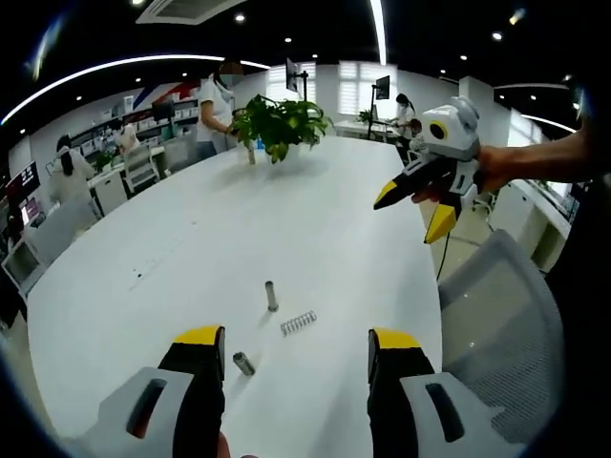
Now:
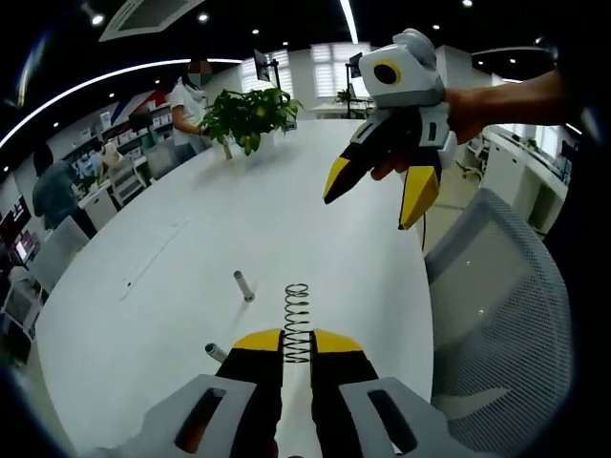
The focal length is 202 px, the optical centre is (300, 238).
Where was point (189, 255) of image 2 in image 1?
[209, 255]
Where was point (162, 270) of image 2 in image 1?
[178, 266]
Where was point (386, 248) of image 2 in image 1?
[404, 274]
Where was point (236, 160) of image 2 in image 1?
[259, 166]
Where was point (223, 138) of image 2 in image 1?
[250, 143]
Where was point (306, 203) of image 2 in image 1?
[328, 219]
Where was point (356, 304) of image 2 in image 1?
[375, 324]
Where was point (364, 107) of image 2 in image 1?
[384, 130]
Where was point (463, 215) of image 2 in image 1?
[478, 251]
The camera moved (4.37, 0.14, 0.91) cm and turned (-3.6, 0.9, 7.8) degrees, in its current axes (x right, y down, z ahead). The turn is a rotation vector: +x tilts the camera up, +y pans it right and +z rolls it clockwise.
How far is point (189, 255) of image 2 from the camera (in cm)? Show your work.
Same point in image 1: (209, 255)
Lens distortion: too large to triangulate
Depth ≈ 38.7 cm
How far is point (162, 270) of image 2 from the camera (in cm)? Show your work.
Same point in image 1: (178, 266)
Lens distortion: too large to triangulate
Depth ≈ 35.9 cm
